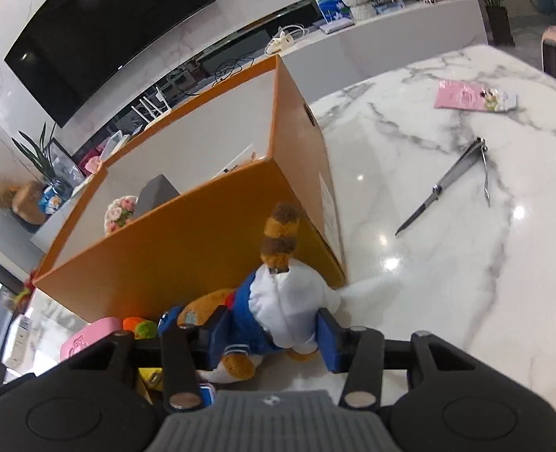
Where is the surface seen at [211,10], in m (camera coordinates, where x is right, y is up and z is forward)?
(-0.325, 1.086, 1.176)

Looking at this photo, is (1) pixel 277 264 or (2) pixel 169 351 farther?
(1) pixel 277 264

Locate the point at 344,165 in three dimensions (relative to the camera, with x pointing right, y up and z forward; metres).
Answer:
(0.067, 0.061, 0.291)

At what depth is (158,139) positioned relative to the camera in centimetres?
34.7

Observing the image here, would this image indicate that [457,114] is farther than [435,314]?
Yes

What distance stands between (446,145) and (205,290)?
0.807 feet

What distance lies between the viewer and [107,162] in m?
0.37

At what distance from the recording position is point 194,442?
40 mm

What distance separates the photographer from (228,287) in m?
0.20

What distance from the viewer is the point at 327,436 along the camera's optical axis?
0.142ft

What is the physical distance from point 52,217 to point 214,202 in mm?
2259

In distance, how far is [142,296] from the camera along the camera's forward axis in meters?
0.21

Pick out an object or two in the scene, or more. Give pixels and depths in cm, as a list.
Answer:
- metal nail clipper [461, 166]: 21.0 cm
- pink packet [465, 95]: 26.8 cm
- plush toy [278, 314]: 11.5 cm
- marble table [476, 293]: 15.1 cm

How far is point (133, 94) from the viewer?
4.787 feet

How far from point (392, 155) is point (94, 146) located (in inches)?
79.39

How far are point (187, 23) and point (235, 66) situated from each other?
35.8 cm

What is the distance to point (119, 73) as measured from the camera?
134.8 centimetres

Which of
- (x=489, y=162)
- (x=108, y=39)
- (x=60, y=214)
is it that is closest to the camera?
(x=489, y=162)
